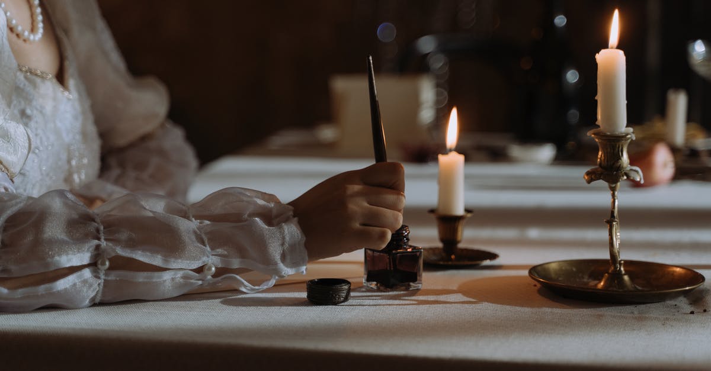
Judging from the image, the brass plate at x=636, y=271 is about 0.144m long.
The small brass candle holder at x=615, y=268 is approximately 0.139m in width.
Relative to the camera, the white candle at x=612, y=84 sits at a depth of 0.935m.
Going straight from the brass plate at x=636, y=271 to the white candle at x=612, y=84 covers 0.174m.
